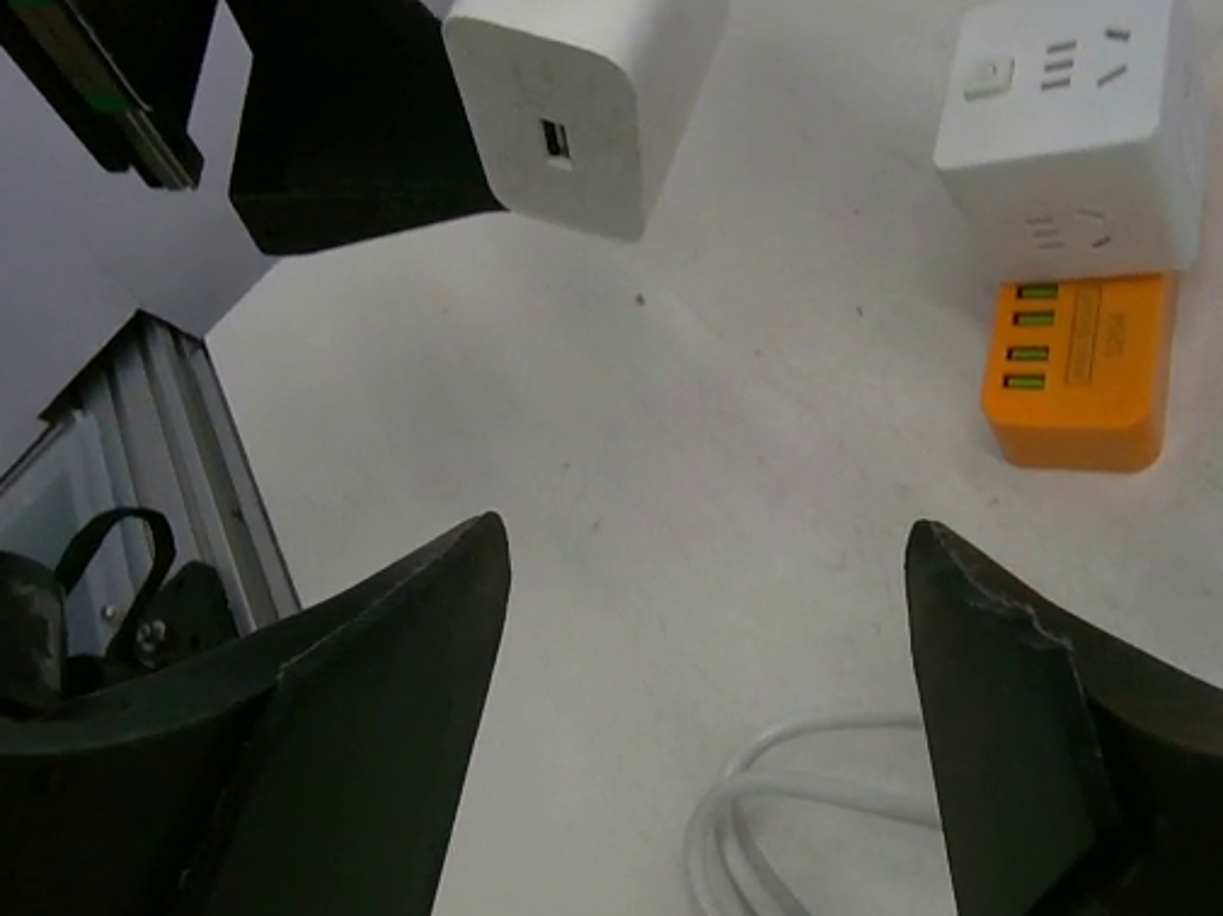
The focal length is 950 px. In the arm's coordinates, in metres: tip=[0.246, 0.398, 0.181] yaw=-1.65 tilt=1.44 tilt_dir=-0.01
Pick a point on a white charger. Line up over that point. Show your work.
White charger: pixel (580, 59)
Where the gripper would land: (972, 755)
Offset right in the picture ≈ 0.001 m
Offset up in the picture ≈ 0.062 m
Picture right, in the arm's axes = (cos(yaw), sin(yaw)) = (cos(-1.65), sin(-1.65)) = (-0.079, -0.997)
Picture up, in the arm's axes = (-sin(yaw), cos(yaw)) = (0.997, -0.079)
Move = offset right × picture right + offset up × picture up = 0.001 × (-0.079, -0.997) + 0.062 × (0.997, -0.079) = (0.062, -0.006) m
Target = tip + move = (0.246, 0.398) + (0.062, -0.006) = (0.308, 0.392) m
Length of the move = √(0.062² + (-0.006)²) = 0.062 m
Lined up before the move (within 0.02 m)? 0.062 ≥ 0.02, so no
